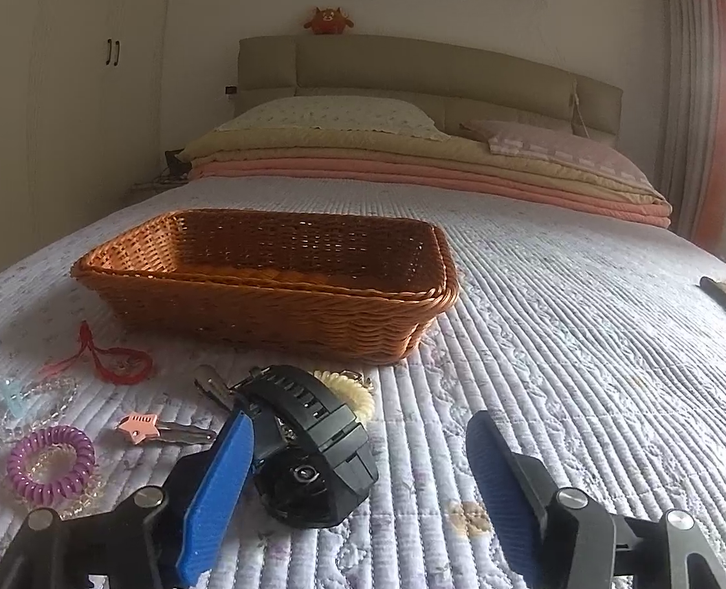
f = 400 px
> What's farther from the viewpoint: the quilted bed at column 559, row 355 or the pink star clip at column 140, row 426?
The quilted bed is farther.
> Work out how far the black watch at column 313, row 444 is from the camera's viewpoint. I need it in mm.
Estimated at 130 millimeters.
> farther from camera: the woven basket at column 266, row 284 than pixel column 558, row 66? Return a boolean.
false
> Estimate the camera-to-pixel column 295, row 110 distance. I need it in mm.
It's roughly 1187 millimeters from the lens.
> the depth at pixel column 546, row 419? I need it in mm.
Close to 218 millimeters.
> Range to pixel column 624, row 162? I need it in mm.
The camera is 1207 millimeters from pixel column 624, row 162.
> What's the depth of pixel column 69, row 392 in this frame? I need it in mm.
Depth: 204 millimeters.
